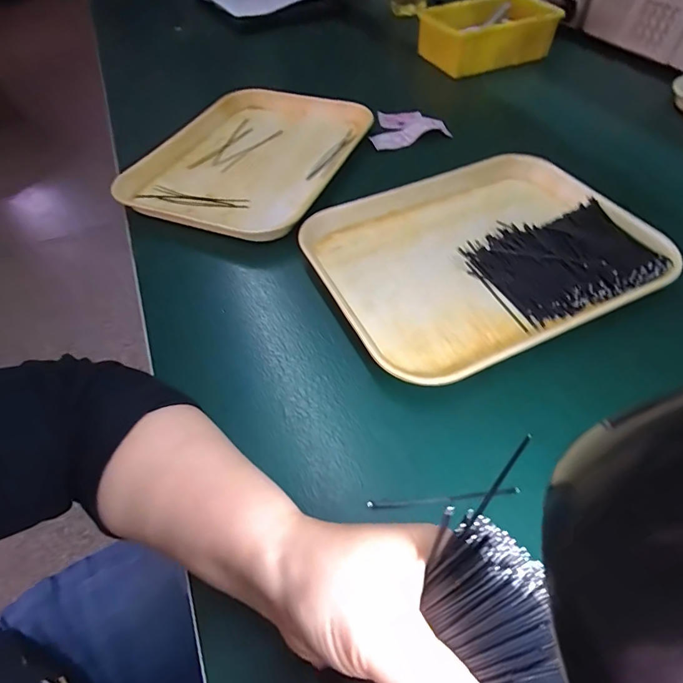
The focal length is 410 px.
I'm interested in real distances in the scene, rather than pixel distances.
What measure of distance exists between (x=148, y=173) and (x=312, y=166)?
0.639 ft

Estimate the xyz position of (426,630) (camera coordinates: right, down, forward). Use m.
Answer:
(0.030, 0.102, 0.146)

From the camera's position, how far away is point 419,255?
1.348 feet

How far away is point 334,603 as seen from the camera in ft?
0.489

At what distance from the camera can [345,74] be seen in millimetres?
1120

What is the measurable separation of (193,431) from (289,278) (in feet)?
0.655

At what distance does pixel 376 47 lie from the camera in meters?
1.057

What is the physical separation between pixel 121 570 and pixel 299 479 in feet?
0.767

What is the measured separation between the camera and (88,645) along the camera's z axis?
1.128 feet

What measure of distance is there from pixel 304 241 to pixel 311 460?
0.211m

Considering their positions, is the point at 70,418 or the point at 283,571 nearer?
the point at 283,571

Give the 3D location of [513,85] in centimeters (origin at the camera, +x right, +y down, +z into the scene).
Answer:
(25.8, -38.4, 62.3)

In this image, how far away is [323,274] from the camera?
1.273ft

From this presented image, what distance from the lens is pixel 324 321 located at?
360mm

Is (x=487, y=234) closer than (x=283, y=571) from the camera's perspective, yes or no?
No

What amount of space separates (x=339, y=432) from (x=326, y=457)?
0.021 metres

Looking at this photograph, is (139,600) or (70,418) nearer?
(70,418)

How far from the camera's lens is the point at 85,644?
0.344 m

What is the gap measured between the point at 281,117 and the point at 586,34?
1.827 feet

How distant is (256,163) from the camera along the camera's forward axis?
537 millimetres

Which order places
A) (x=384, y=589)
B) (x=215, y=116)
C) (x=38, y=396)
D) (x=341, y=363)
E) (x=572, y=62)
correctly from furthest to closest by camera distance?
(x=572, y=62), (x=215, y=116), (x=341, y=363), (x=38, y=396), (x=384, y=589)

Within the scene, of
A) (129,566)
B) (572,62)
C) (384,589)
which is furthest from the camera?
(572,62)

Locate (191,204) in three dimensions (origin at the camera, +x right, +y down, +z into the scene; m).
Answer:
(-0.173, -0.158, 0.477)
